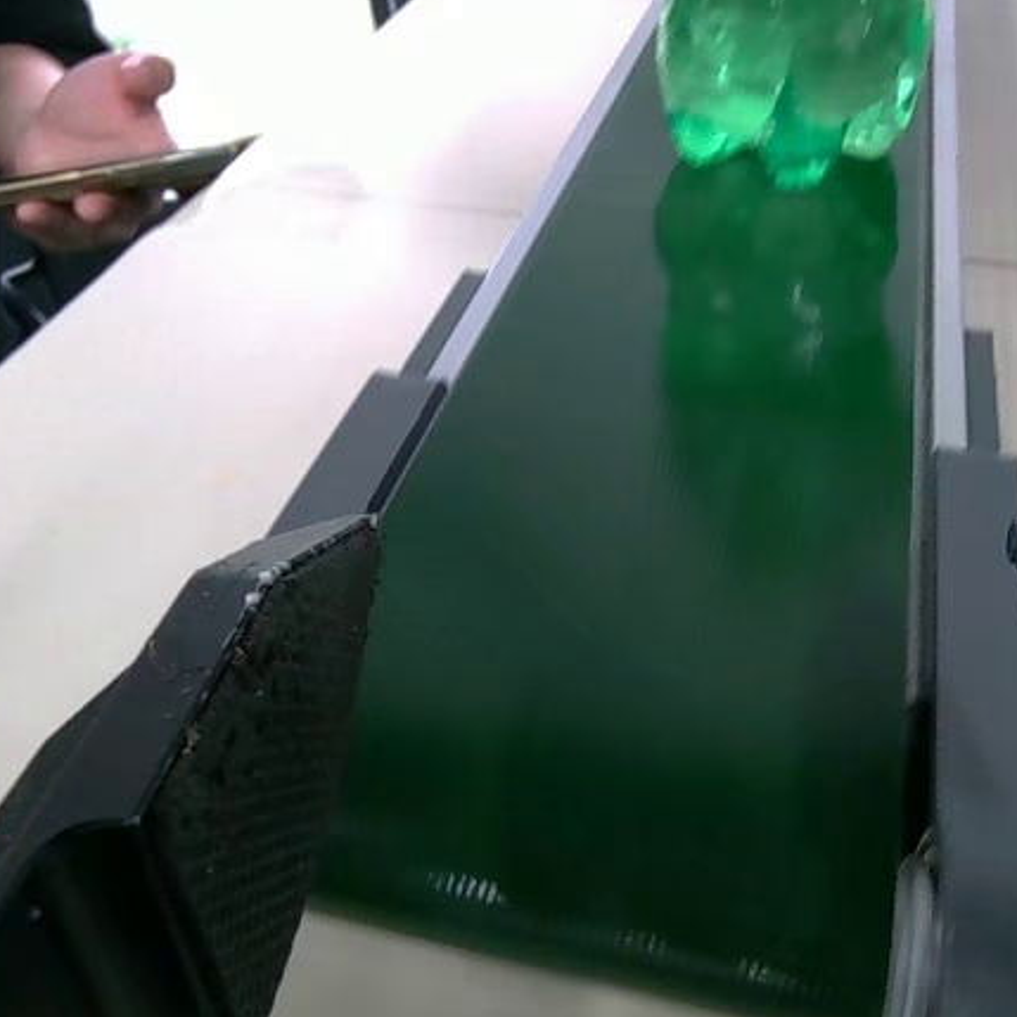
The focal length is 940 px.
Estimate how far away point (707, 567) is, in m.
0.145
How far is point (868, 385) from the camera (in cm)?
17.4
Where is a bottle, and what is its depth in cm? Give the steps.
Pixel: (795, 24)
Edges: (660, 47), (928, 47)
Size in pixels = 928 - 660 = 268 px
True size ~ 6.2 cm
Distance from the camera = focal length * true size / size in pixels = 940 * 6.2 / 268 = 21.7 cm
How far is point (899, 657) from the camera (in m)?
0.129
